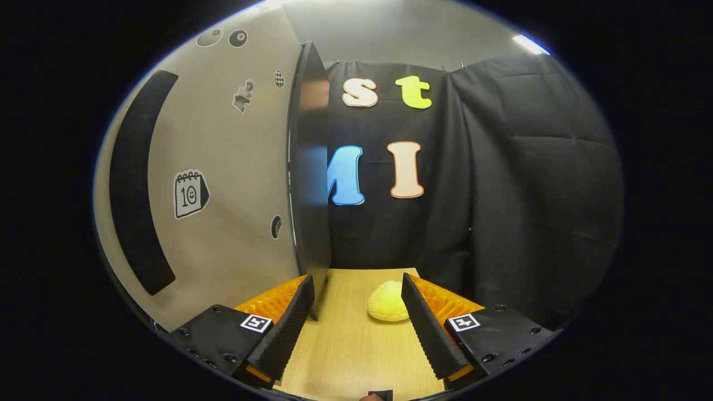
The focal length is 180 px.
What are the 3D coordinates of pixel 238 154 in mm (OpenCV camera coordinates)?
(-150, -72, 179)

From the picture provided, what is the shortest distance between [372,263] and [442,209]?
0.480 m

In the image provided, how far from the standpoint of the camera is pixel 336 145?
803 mm

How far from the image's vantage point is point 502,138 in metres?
0.537

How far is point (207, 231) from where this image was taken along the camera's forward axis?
0.428 feet

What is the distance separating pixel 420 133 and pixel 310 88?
0.629 metres

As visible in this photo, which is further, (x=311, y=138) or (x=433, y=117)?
(x=433, y=117)

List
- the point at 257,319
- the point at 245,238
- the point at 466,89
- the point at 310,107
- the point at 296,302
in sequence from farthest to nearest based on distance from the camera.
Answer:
the point at 466,89 → the point at 310,107 → the point at 245,238 → the point at 296,302 → the point at 257,319

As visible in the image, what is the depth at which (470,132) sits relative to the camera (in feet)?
2.345

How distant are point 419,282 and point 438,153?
85.5cm

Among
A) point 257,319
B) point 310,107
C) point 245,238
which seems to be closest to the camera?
point 257,319

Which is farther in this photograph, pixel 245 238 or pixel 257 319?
pixel 245 238

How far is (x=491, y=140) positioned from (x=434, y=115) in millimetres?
343

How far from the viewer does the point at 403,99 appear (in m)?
0.785

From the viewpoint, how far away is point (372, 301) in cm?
47.4

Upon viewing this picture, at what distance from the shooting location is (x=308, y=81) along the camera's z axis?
0.330 meters

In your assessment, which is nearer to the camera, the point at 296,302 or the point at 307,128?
the point at 296,302

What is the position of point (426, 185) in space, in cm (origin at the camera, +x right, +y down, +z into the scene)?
(33.9, -11.0, 82.5)

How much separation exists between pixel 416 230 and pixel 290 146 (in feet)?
2.443

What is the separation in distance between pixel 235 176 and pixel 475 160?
935 millimetres

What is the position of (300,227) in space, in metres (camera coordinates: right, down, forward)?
(-0.120, 0.054, 0.357)

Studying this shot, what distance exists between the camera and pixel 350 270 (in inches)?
31.72

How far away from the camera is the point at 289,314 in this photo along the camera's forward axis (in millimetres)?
80
